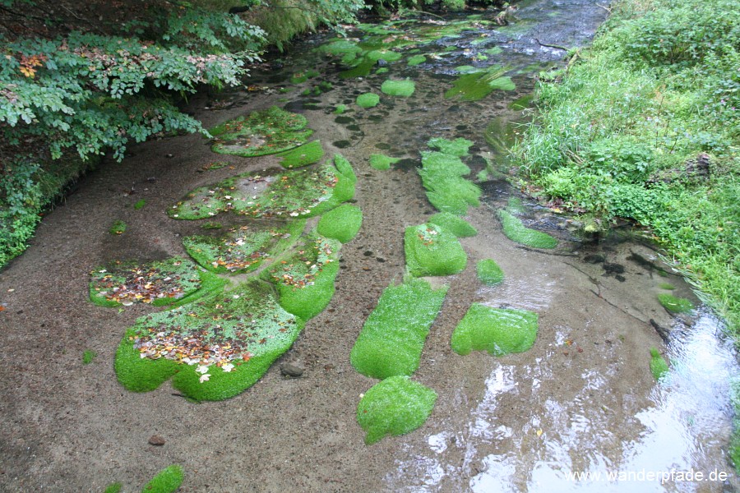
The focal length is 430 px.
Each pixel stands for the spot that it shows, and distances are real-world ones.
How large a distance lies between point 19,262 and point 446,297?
4.79m

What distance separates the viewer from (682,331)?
165 inches

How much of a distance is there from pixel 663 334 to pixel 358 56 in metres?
10.5

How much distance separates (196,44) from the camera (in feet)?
20.2

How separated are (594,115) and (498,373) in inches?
207

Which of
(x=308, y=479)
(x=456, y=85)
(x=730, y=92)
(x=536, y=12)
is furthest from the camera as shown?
(x=536, y=12)

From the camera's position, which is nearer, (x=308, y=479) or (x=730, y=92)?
(x=308, y=479)

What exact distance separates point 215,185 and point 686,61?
8.65 m

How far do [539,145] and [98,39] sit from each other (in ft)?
20.1

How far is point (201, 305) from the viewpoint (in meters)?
4.44

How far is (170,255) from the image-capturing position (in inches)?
200

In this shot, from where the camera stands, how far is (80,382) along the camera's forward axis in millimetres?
3686

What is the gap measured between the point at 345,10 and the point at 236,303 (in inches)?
215

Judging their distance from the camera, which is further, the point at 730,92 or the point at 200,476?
the point at 730,92

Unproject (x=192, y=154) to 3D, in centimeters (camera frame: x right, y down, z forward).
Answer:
(-296, -153, 723)

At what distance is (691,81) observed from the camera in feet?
24.6

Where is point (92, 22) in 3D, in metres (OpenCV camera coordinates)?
(-3.69, -2.98, 5.75)

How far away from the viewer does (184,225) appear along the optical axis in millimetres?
5602

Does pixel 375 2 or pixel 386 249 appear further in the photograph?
pixel 375 2

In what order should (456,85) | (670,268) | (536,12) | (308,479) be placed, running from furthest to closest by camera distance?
1. (536,12)
2. (456,85)
3. (670,268)
4. (308,479)

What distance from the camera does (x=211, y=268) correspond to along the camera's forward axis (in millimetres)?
4914

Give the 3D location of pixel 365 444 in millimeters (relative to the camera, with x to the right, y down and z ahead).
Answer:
(-35, 1525, 3336)

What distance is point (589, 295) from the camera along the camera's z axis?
4598mm
